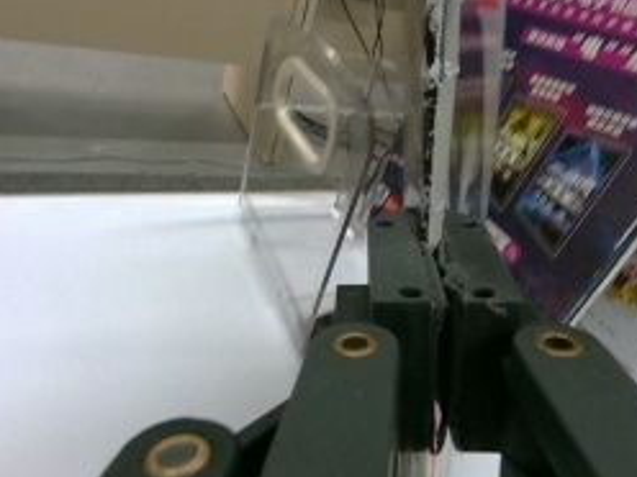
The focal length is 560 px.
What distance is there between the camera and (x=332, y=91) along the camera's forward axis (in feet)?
0.880

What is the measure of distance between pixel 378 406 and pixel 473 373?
1.04 inches

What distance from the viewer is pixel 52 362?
0.278m

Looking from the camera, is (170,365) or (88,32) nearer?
(170,365)

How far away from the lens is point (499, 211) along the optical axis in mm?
337

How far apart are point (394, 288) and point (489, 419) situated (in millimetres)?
25

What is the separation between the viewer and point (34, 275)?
12.61 inches

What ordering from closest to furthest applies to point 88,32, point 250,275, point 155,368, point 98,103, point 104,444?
1. point 104,444
2. point 155,368
3. point 250,275
4. point 88,32
5. point 98,103

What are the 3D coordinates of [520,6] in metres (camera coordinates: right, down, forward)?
(0.128, -0.147, 0.335)

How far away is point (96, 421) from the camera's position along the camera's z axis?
0.844 feet

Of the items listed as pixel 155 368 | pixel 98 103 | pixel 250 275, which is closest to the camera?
pixel 155 368

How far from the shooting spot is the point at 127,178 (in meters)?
1.629

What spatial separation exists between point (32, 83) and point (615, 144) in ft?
6.740

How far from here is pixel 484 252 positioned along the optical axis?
0.094 metres

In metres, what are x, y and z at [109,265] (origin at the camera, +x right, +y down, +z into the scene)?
(-0.120, 0.015, 0.339)

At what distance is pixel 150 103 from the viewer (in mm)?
2032

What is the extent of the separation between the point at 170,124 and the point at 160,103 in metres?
0.151

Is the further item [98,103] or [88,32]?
[98,103]

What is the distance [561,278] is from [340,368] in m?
0.267

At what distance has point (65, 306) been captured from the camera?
30.7 cm

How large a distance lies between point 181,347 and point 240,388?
39 mm

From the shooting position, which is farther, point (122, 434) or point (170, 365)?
point (170, 365)

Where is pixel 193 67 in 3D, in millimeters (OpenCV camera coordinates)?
(-519, -725, 2391)
